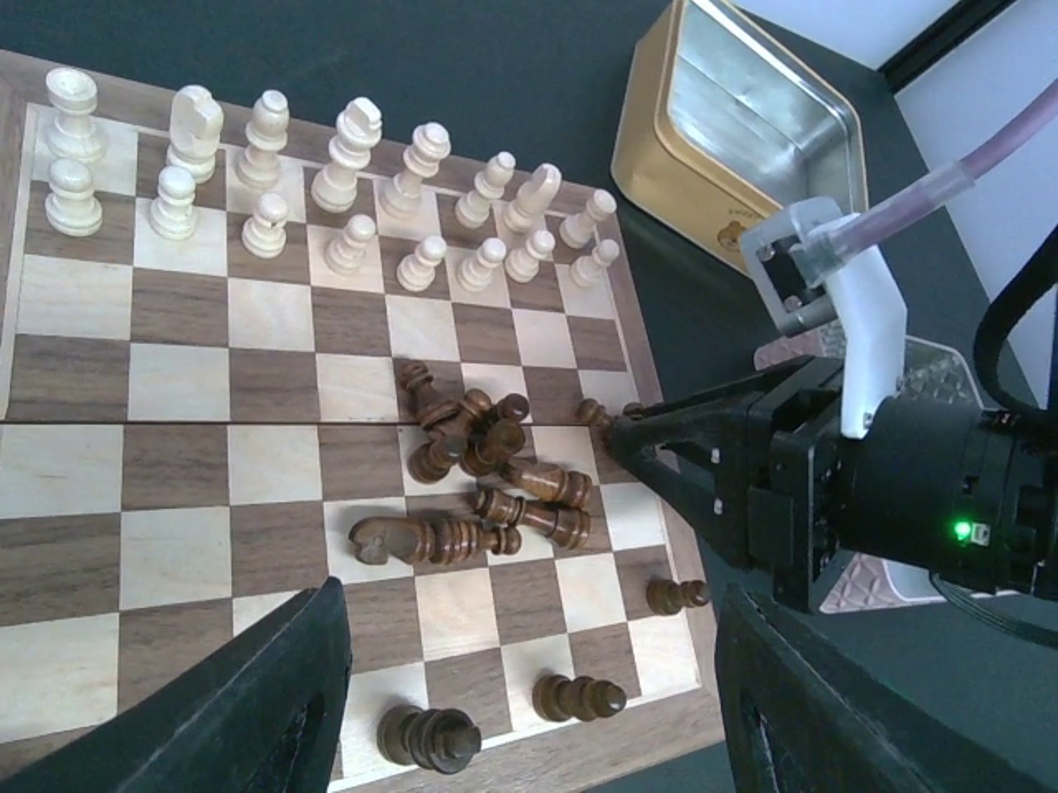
* **the board at pixel <207, 417> depth (from camera):** 22 cm.
* **distance the dark pawn at pixel <559, 698> to the board at pixel <207, 417>:** 16 cm.
* **depth to the dark pawn at pixel <559, 698>:** 23 cm.
